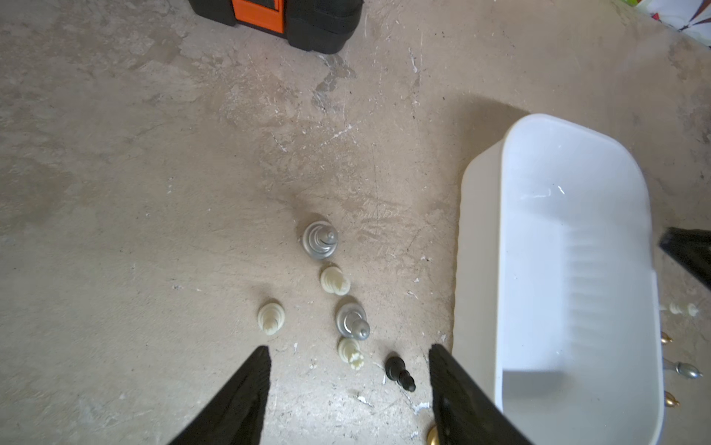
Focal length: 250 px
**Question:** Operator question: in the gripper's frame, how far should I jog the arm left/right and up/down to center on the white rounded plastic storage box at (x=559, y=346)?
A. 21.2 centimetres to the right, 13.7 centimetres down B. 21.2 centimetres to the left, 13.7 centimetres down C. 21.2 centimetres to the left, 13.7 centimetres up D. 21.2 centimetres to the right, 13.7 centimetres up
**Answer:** A

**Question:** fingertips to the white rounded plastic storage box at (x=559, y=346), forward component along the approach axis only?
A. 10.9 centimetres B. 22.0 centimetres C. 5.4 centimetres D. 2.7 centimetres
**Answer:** A

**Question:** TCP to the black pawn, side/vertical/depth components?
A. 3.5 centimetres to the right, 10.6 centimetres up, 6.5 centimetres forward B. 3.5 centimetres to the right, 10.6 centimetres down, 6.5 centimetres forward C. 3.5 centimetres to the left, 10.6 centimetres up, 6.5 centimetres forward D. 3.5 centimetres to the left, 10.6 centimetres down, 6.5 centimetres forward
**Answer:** B

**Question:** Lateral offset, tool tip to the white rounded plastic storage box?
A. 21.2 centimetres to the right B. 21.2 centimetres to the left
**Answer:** A

